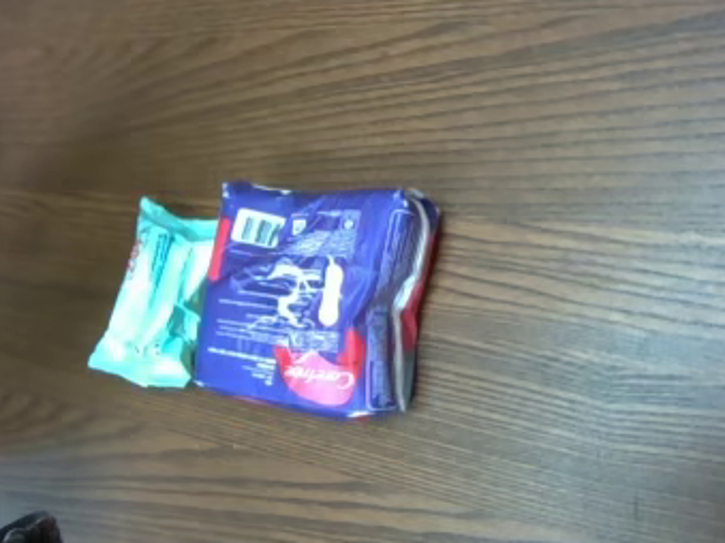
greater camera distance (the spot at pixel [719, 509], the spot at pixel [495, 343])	the spot at pixel [495, 343]
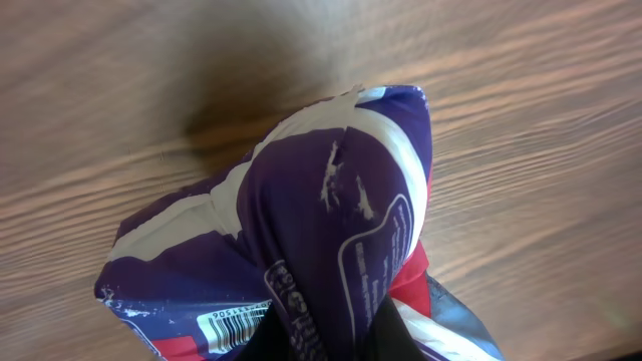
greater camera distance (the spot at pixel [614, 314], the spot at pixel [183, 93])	the spot at pixel [614, 314]
